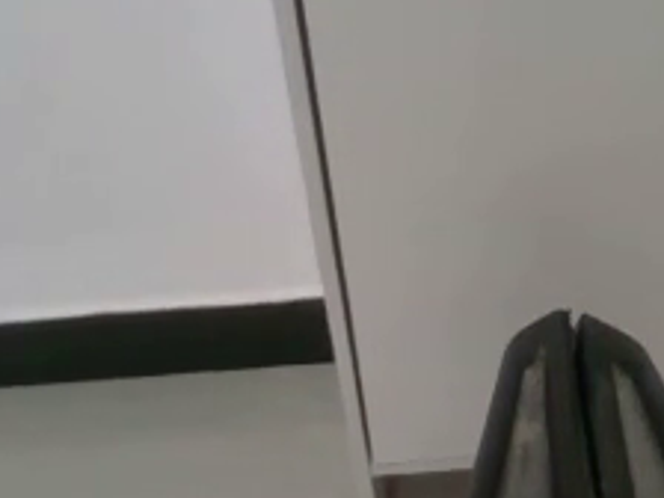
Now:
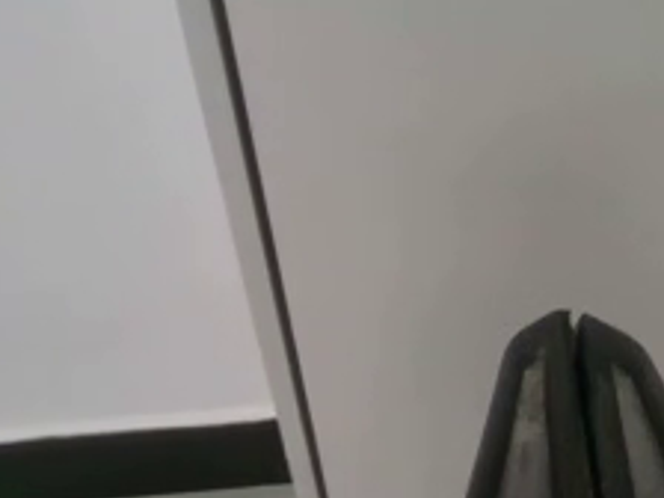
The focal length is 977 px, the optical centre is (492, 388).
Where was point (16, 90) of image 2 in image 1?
out of view
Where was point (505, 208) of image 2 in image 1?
[497, 23]
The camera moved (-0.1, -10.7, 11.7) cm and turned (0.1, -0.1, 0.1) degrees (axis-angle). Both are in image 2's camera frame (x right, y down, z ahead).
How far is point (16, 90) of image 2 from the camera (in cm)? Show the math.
Match in image 1: out of view, so can't triangulate
Depth by eye ≈ 58.5 cm
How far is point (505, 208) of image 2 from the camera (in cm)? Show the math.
Match in image 1: (497, 23)
Lens distortion: small
Without the rotation = (497, 23) rotated by (-0.1, 0.1, -0.1) degrees = (498, 25)
Shift in y = 25 - 208 = -183 px
Pixels from centre = 25 - 388 = -363 px
Depth = (focal length · move down - pixels from centre · move ahead) / shift = (977 · (-10.7) - (-363) · 11.7) / (-183) = (-10453.9 - (-4247.1)) / (-183) = -6206.8 / (-183) = 33.9 cm
